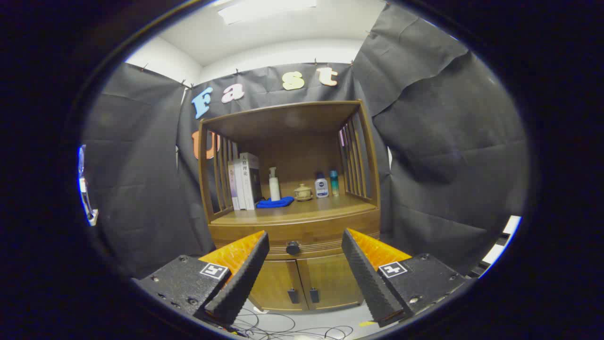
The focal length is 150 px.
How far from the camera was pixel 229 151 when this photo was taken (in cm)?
61.9

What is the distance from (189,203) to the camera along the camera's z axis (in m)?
0.952

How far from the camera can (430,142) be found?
0.566 m

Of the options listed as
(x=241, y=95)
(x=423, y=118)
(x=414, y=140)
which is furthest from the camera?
(x=241, y=95)

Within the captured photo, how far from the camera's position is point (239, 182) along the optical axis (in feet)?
1.933

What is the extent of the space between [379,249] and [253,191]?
588mm

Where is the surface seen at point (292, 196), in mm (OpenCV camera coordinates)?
(-70, 137, 750)

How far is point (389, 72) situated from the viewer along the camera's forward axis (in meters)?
0.693

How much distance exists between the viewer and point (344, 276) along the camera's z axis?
37.9 cm

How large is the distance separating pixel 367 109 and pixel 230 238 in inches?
53.57

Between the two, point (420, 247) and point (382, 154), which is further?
point (382, 154)

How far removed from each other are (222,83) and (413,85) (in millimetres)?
1674

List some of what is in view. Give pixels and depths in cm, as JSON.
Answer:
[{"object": "small ceramic jar", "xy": [303, 191], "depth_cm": 68.2}, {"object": "round dark knob", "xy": [293, 247], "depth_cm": 35.8}, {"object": "brown wooden cabinet", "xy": [292, 221], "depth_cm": 40.4}, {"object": "white pump bottle", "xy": [273, 185], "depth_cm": 71.3}, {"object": "white-and-blue bottle", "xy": [321, 185], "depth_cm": 72.3}]

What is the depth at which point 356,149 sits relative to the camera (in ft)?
1.761

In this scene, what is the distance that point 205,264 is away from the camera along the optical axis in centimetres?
6.2

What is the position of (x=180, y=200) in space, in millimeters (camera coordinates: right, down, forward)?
(-1046, 269, 910)

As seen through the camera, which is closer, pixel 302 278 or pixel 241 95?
pixel 302 278

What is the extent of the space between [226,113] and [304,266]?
1.363 m
